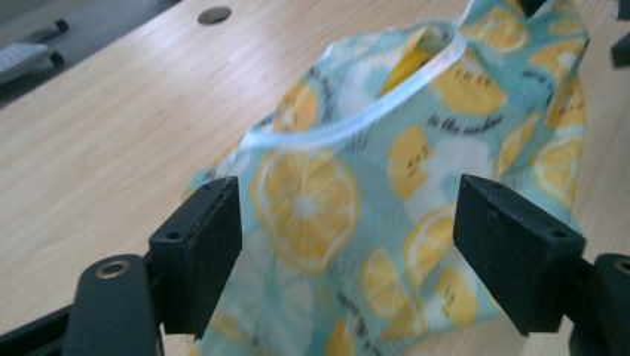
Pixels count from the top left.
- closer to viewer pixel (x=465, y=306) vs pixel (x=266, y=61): Pixel (x=465, y=306).
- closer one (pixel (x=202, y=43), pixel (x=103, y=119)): Pixel (x=103, y=119).
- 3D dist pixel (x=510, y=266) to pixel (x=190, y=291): 0.074 metres.
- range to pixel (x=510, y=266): 0.075 metres.
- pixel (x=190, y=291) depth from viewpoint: 0.071 metres.
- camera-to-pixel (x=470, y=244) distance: 0.092 metres.
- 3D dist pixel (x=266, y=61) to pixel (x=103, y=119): 0.194 metres.
